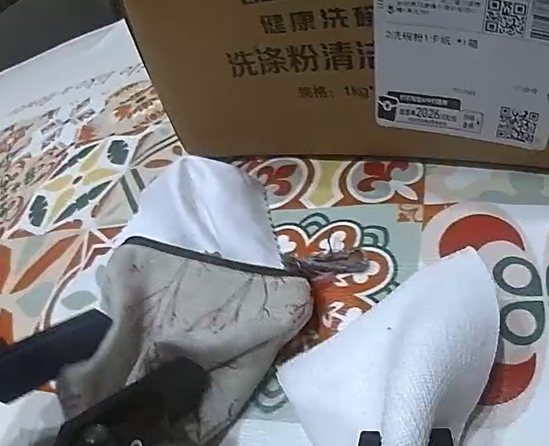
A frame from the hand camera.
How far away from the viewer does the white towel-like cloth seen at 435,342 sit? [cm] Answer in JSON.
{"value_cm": 12.3}
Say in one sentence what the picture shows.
A grey fabric pouch with white cloth coming out of its opening lies beside another white cloth on a colourful patterned surface, with a cardboard box behind them and dark gripper fingers at the lower left.
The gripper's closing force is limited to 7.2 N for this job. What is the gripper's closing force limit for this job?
The closing force limit is 7.2 N.
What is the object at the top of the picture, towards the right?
It is a brown cardboard box with Chinese writing and a white label on it.
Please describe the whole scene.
A surface covered in a colourful tile-like pattern holds a grey pouch with white cloth sticking out of it and a separate folded white cloth to its right. Behind them stands a brown cardboard box with printed Chinese text and a white shipping-style label. Dark gripper parts reach in from the lower left, over the pouch.
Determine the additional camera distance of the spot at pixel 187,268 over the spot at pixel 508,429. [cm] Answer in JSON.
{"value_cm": 6.8}
